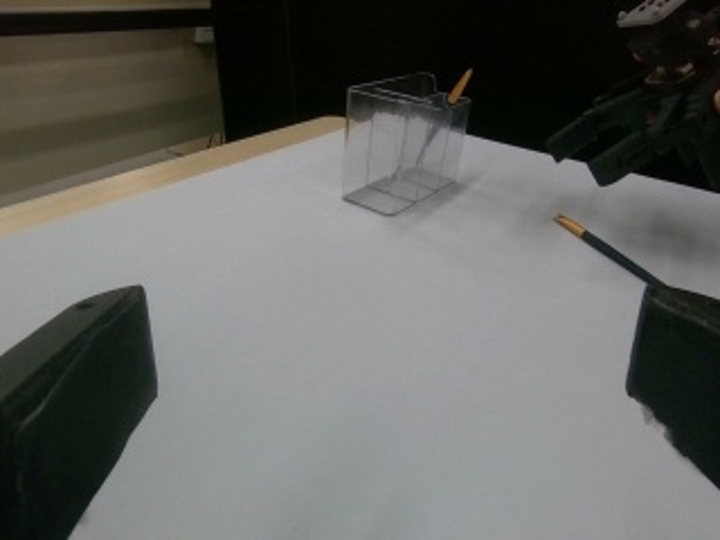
Say the depth of the surface at (x=707, y=32). Round it.
=> 14 in
How far are the surface at (x=23, y=111) and the surface at (x=32, y=466) from each other? Round it.
=> 64 in
Is the distance from the camera to the surface at (x=23, y=111) greater than the distance to the surface at (x=622, y=331)? Answer yes or no.
=> yes
distance the surface at (x=232, y=246) and the surface at (x=235, y=325)
Round it.
=> 4 in
Can you tell how far the surface at (x=682, y=61) is from the camera? Round it.
=> 14 in
